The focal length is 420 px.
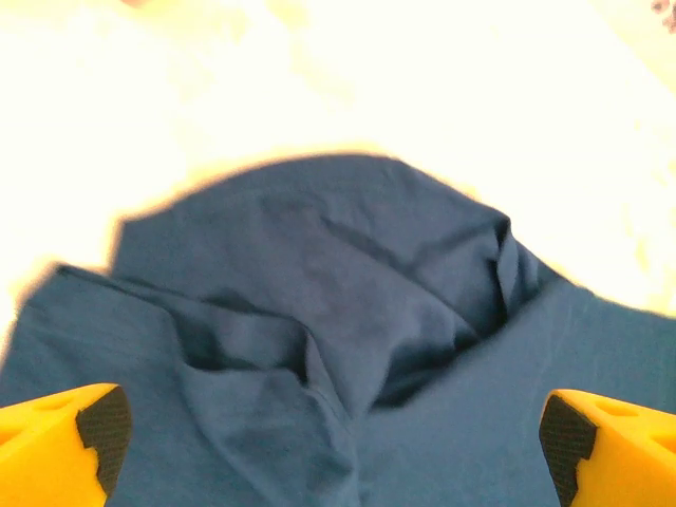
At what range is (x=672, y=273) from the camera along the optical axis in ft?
1.472

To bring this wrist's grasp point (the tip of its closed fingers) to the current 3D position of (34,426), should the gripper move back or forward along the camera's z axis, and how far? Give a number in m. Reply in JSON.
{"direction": "back", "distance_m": 0.023}

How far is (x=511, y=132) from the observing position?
1.088 ft

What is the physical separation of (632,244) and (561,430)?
1.359ft

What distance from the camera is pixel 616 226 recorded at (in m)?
0.399

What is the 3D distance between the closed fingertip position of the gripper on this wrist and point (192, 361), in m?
0.123

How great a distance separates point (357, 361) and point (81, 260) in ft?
0.450

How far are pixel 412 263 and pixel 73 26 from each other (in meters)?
0.216

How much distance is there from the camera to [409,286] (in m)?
0.239

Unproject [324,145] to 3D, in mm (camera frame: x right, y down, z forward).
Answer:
(-4, -66, 245)

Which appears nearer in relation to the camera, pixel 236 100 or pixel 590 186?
pixel 236 100

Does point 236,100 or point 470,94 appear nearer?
point 236,100

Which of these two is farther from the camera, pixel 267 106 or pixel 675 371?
pixel 675 371

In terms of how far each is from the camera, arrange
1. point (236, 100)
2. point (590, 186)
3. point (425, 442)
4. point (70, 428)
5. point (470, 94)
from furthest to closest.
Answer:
point (590, 186) → point (470, 94) → point (425, 442) → point (236, 100) → point (70, 428)

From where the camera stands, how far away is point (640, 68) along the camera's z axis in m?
0.450

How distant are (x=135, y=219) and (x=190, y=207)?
2.6 centimetres

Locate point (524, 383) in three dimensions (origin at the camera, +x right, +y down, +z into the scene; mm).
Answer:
(145, 95, 310)

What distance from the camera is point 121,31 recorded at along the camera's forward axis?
19.5cm

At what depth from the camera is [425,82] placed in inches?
11.37

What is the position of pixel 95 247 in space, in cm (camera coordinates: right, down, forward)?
(-10.5, -0.4, 18.3)

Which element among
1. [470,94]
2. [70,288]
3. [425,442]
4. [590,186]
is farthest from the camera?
[590,186]

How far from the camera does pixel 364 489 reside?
0.230 m

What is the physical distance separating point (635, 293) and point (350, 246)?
1.102ft

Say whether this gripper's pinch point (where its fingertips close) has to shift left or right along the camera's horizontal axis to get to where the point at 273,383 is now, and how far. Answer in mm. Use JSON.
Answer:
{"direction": "left", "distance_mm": 29}

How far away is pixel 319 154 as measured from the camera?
0.795 ft

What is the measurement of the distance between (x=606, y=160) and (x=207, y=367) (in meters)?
0.413

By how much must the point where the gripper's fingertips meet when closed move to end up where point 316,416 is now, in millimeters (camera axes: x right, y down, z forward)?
(-8, 43, 108)
